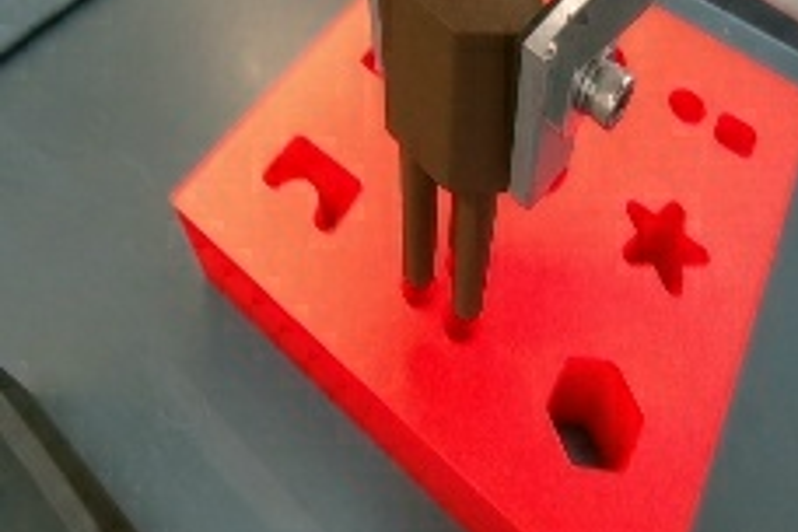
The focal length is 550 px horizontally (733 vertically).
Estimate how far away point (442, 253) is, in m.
0.23
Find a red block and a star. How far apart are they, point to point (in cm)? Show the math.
Red block: at (575, 428), depth ≈ 24.3 cm
Star: at (659, 239), depth ≈ 25.1 cm
Offset in the image plane ≈ 7.5 cm
Depth offset = 25.1 - 24.3 = 0.8 cm
Distance = √(offset in the image plane² + depth offset²) = √(7.5² + 0.8²) = 7.5 cm
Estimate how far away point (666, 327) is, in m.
0.22
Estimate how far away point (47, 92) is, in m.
0.33
